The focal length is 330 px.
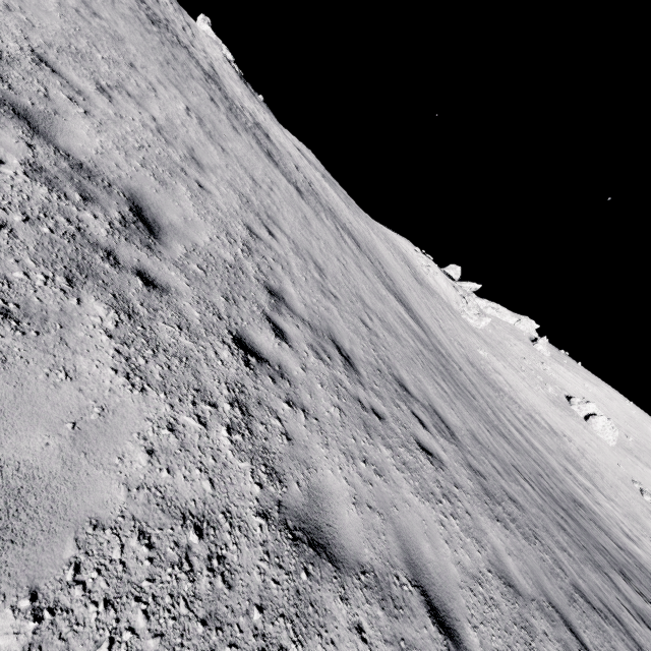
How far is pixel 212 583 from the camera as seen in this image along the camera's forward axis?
2.01 m

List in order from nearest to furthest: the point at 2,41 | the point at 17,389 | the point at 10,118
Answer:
the point at 17,389
the point at 10,118
the point at 2,41

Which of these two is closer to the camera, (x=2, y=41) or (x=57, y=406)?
(x=57, y=406)

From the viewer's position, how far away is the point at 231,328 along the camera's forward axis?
4.17 m

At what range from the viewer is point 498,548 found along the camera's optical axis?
18.1 feet

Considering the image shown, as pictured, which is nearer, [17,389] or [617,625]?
[17,389]

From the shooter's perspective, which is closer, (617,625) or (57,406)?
(57,406)

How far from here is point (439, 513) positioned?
16.0ft

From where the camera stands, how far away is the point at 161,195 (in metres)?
5.26

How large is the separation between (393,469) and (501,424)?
16428 millimetres

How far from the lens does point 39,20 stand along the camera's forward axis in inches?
241

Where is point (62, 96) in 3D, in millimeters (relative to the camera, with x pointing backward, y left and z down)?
(-4973, 4017, -3504)

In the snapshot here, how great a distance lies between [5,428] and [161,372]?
1.12m

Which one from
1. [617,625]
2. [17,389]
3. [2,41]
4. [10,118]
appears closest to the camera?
[17,389]

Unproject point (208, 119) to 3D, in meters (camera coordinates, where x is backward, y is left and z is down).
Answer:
(-10.97, 3.96, -6.94)

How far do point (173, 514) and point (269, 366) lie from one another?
7.19 feet

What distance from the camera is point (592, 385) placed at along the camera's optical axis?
204 ft

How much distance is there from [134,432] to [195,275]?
103 inches

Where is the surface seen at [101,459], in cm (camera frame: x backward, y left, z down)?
(-204, 140, 84)

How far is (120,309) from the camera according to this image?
3.01 metres

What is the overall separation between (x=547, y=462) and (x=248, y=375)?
87.3 feet

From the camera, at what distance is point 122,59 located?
27.1 ft

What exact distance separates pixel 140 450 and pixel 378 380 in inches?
214
